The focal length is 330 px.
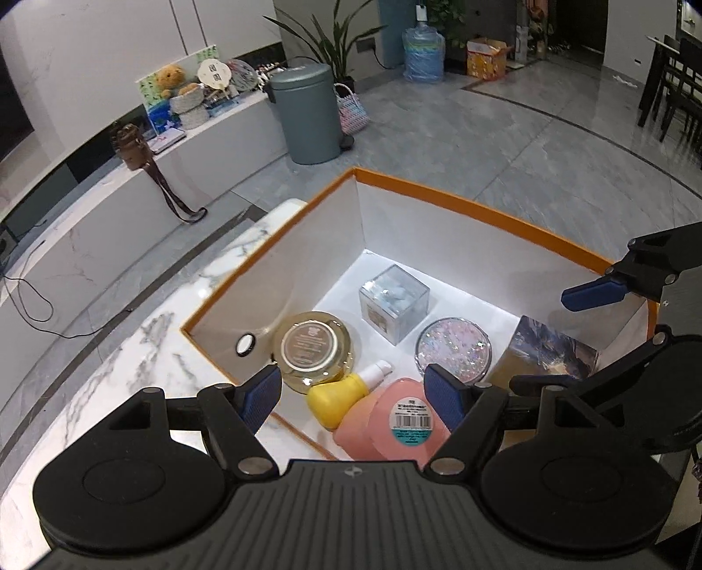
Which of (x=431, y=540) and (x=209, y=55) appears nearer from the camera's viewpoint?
(x=431, y=540)

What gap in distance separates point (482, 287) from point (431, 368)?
7.87 inches

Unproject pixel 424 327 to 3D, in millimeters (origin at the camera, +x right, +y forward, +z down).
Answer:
(69, 309, 34)

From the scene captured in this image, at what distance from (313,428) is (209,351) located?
109 mm

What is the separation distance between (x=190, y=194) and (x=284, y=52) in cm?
88.2

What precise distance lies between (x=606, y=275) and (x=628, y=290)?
0.020 meters

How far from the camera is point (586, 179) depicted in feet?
3.426

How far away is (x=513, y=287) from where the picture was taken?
278 millimetres

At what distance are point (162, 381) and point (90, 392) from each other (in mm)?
131

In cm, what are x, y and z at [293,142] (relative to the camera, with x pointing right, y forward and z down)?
(-23.9, 123.5, -61.9)

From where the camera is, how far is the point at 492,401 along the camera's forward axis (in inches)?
3.46

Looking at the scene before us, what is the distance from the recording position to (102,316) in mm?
944

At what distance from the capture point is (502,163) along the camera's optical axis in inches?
45.11

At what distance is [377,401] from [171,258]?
112.1 cm

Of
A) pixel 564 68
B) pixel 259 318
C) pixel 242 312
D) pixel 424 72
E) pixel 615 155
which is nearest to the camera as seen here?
pixel 242 312

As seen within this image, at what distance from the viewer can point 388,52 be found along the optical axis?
1.740 metres

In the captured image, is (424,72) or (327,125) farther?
(424,72)

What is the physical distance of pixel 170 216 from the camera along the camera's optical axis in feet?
3.657

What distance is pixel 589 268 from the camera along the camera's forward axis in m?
0.206

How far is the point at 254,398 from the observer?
11.1cm

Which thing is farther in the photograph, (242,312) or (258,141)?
(258,141)

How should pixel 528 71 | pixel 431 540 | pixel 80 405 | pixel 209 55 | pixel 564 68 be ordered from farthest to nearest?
pixel 564 68, pixel 528 71, pixel 209 55, pixel 80 405, pixel 431 540

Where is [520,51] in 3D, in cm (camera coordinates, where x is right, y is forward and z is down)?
(163.5, 220.3, -234.3)
